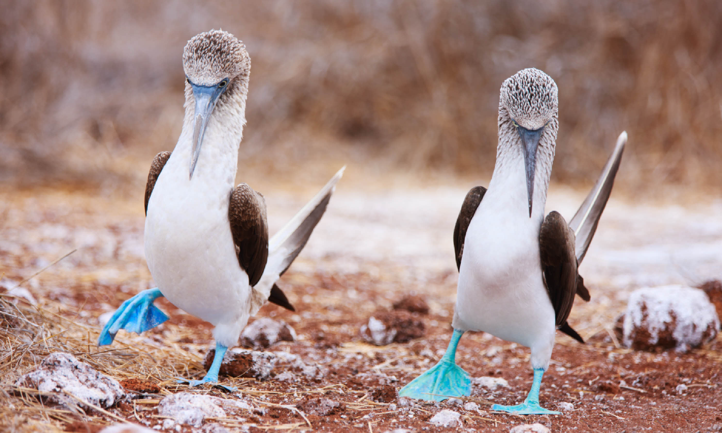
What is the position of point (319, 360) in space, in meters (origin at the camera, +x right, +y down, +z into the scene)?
(-0.23, 0.78, 6.93)

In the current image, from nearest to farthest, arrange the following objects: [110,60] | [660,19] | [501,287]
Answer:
[501,287], [660,19], [110,60]

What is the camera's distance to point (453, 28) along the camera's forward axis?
20.2 meters

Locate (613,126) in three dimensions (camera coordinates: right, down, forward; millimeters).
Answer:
(3879, -1387, 19672)

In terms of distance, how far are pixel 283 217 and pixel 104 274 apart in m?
4.57

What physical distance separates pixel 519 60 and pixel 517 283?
1506 cm

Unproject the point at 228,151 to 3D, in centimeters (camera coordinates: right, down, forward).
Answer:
(-56, -28, 545)

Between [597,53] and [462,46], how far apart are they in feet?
6.93

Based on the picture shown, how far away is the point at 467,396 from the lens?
5.87m

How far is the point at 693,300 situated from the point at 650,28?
500 inches

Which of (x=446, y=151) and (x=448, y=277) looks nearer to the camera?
(x=448, y=277)

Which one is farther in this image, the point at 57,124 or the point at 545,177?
the point at 57,124

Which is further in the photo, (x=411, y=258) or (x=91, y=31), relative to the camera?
(x=91, y=31)

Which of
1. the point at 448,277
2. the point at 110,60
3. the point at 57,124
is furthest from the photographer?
the point at 110,60

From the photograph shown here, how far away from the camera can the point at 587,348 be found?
25.3 feet

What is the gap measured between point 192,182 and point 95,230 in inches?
251

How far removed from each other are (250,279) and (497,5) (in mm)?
15489

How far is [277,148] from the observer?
801 inches

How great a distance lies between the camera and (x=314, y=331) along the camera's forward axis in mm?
8000

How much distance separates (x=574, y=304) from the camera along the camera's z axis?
31.4 feet

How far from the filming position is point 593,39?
64.3ft

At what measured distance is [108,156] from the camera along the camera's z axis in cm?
1609

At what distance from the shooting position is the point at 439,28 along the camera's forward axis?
20.1 m
